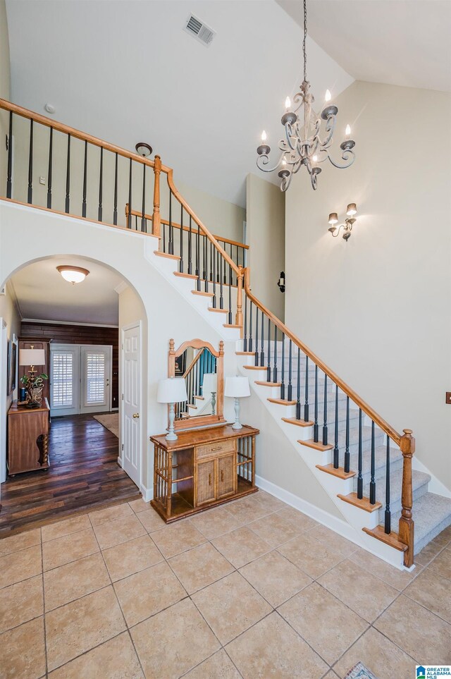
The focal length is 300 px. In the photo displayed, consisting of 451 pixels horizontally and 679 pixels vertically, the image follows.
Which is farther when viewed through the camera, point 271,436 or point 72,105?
point 72,105

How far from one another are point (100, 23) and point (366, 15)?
3002mm

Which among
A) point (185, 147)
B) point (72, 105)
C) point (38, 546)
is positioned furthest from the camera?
point (185, 147)

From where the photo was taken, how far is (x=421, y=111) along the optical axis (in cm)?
344

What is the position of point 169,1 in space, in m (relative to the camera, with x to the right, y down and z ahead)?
(-0.64, -3.89, 3.41)

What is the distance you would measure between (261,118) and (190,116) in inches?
46.9

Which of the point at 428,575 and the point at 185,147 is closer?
the point at 428,575

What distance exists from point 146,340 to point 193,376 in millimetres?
829

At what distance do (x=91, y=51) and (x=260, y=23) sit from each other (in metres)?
2.16

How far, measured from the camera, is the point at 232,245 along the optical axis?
5.95 metres

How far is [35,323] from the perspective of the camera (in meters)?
8.30

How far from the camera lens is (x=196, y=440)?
3.09 metres

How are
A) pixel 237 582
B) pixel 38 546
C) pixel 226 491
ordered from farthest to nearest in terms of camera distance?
pixel 226 491
pixel 38 546
pixel 237 582

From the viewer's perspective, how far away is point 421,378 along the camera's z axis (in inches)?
131

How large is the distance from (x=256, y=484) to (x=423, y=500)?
1742mm

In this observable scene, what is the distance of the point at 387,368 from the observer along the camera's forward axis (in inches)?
143

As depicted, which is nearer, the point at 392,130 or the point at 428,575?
the point at 428,575

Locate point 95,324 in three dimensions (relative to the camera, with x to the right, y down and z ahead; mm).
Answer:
(-4018, -457, 9164)

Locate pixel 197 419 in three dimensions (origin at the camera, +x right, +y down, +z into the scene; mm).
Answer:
(-331, 956, 3529)

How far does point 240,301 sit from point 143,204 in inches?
65.3

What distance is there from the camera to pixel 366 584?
2.09 meters

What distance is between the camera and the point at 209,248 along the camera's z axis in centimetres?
517

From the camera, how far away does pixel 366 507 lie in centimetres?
244
